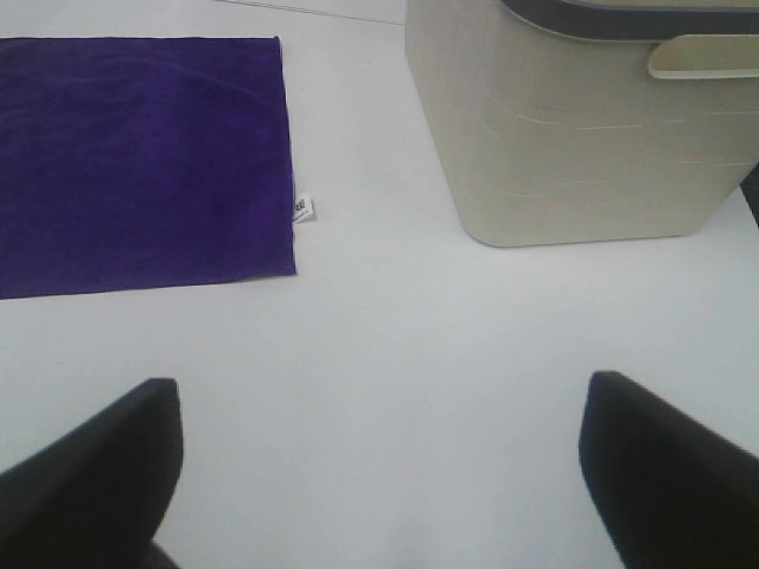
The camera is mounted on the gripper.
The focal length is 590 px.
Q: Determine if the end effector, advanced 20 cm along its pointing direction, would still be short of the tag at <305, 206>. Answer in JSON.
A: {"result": true}
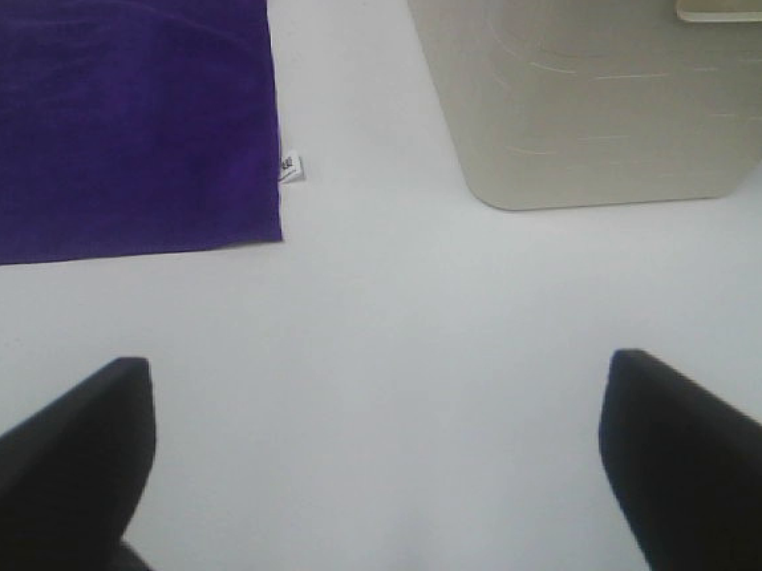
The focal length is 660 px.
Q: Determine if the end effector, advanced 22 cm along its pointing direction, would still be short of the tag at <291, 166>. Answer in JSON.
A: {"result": true}
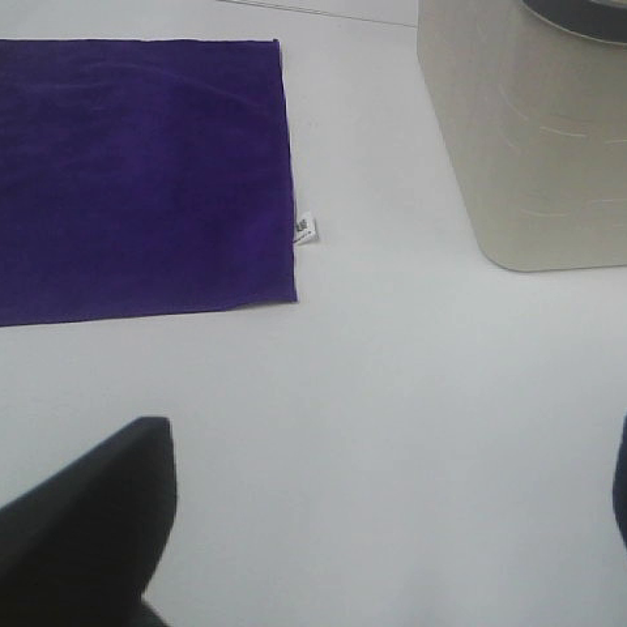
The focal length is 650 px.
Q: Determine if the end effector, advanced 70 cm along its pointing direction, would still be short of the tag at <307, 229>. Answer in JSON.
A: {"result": false}
